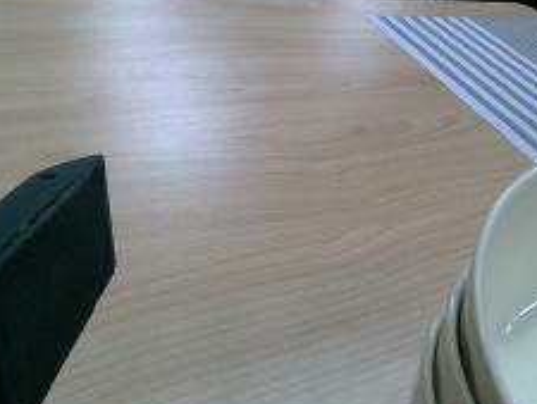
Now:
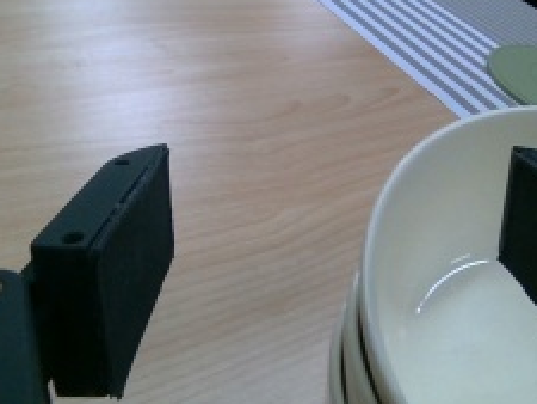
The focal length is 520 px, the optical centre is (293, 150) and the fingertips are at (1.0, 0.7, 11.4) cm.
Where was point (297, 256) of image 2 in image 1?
[366, 277]
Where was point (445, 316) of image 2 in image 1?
[529, 346]
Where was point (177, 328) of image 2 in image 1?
[254, 338]
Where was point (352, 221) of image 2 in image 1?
[418, 245]
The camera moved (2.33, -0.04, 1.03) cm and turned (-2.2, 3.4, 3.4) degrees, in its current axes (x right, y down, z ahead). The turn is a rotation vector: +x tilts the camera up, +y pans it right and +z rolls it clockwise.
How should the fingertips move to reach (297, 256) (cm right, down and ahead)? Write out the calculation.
In image 1: (366, 277)
Lens distortion: small
With the camera's turn undone = (366, 277) rotated by (2.2, -3.4, -3.4) degrees = (341, 252)
Shift in x = 341 - 297 = 44 px
Pixels from centre = 341 - 293 = 48 px
Depth = (focal length × move right - pixels from centre × move ahead) / shift = (520 × 2.33 - 48 × 1.03) / 44 = (1211.6 - 49.44) / 44 = 1162.16 / 44 = 26.4 cm
Right of the camera = (x - centre x) × depth / focal length = (297 - 293) × 26.4 / 520 = 0.2 cm
Down from the camera = (y - centre y) × depth / focal length = (256 - 150) × 26.4 / 520 = 5.4 cm
From the fingertips = (right, down, depth) - fingertips = (0.2, 5.4, 26.4) - (1.0, 0.7, 11.4) = (-0.8, 4.7, 15.0) cm
Would the fingertips close on that exact spot? no
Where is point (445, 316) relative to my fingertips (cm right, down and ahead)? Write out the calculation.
In image 1: (529, 346)
Lens distortion: small
With the camera's turn undone = (529, 346) rotated by (2.2, -3.4, -3.4) degrees = (500, 306)
Shift in x = 500 - 445 = 55 px
Pixels from centre = 500 - 293 = 207 px
Depth = (focal length × move right - pixels from centre × move ahead) / shift = (520 × 2.33 - 207 × 1.03) / 55 = (1211.6 - 213.21) / 55 = 998.39 / 55 = 18.2 cm
Right of the camera = (x - centre x) × depth / focal length = (445 - 293) × 18.2 / 520 = 5.3 cm
Down from the camera = (y - centre y) × depth / focal length = (316 - 150) × 18.2 / 520 = 5.8 cm
From the fingertips = (right, down, depth) - fingertips = (5.3, 5.8, 18.2) - (1.0, 0.7, 11.4) = (4.3, 5.1, 6.8) cm
Would the fingertips close on that exact spot? no
